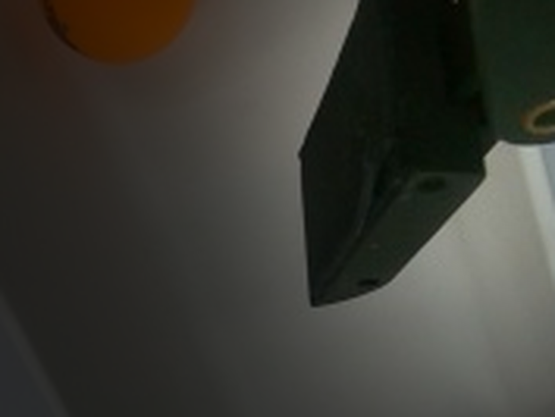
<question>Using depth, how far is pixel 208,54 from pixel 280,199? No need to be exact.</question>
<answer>I get 5 centimeters.</answer>
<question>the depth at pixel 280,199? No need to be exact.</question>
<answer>Somewhere near 22 centimeters.</answer>
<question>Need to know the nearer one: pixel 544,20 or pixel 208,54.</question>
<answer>That's pixel 544,20.</answer>
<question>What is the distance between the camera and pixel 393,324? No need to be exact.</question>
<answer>The camera is 23 centimeters from pixel 393,324.</answer>
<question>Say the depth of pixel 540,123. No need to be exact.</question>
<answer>I'd estimate 7 centimeters.</answer>
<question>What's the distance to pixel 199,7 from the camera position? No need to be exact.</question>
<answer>Approximately 20 centimeters.</answer>
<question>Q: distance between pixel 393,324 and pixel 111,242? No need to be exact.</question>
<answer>10 centimeters or so.</answer>
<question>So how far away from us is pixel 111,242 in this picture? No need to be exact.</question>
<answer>About 19 centimeters.</answer>
